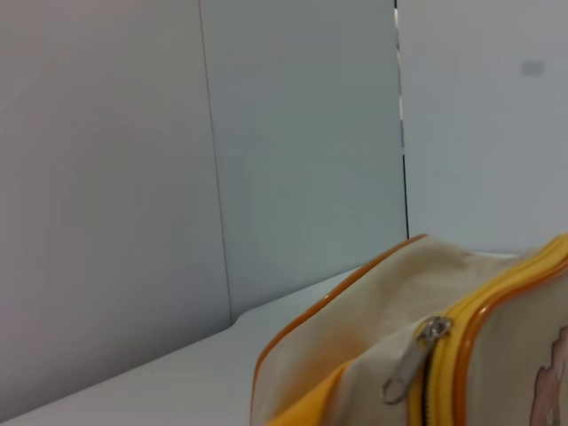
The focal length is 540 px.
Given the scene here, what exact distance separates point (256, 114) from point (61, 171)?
0.251m

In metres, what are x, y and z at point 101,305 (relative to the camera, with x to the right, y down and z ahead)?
(-0.159, 0.081, 0.489)

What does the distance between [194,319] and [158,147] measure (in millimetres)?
183

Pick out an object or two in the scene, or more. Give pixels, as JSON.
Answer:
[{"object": "bag", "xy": [355, 324]}]

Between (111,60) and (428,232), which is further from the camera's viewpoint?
(428,232)

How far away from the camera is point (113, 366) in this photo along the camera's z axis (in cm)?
49.9

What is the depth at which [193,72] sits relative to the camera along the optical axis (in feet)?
1.853

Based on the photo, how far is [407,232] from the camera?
0.912 m

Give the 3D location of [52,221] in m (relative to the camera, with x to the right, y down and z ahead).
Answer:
(-0.188, 0.005, 0.454)

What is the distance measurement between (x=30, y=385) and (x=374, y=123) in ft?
1.933

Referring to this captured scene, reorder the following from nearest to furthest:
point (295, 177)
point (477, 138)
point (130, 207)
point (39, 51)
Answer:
point (39, 51), point (130, 207), point (295, 177), point (477, 138)

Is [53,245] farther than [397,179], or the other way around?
[397,179]

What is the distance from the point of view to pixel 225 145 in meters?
0.602

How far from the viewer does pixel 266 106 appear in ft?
2.135

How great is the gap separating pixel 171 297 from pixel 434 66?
1.801 ft

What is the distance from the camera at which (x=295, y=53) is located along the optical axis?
0.690 m

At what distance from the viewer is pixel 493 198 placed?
2.672 feet

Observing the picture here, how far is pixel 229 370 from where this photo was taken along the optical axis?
472mm
